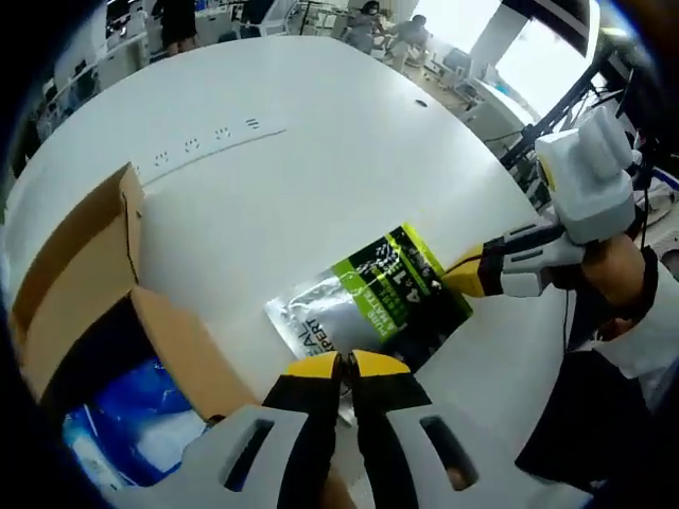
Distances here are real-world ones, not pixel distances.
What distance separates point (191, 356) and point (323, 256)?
134mm

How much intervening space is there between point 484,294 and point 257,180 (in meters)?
0.234

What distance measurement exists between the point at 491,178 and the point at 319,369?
44.9 cm

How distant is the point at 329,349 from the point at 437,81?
4417mm

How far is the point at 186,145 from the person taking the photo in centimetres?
19.7

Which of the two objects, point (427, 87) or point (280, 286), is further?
point (427, 87)

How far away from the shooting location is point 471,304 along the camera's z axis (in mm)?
218

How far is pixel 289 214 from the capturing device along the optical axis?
0.199 metres

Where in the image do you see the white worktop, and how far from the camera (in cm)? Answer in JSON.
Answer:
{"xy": [318, 138], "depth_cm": 25.4}

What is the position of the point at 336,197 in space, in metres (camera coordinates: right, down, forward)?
(-0.011, -0.056, 0.222)

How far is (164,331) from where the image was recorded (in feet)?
0.219

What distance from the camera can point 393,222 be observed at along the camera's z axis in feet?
0.753

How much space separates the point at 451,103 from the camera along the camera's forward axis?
2490mm

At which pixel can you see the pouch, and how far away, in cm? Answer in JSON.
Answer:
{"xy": [371, 297], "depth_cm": 18.5}

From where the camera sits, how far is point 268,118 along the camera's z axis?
250mm

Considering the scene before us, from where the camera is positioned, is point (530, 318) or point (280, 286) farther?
point (530, 318)

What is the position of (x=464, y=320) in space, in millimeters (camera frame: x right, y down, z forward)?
(120, 70, 202)

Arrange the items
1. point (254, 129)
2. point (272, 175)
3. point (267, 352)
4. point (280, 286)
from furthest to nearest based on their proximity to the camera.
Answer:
point (254, 129)
point (272, 175)
point (280, 286)
point (267, 352)

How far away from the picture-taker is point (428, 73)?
9.454 ft

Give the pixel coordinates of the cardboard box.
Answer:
(96, 286)
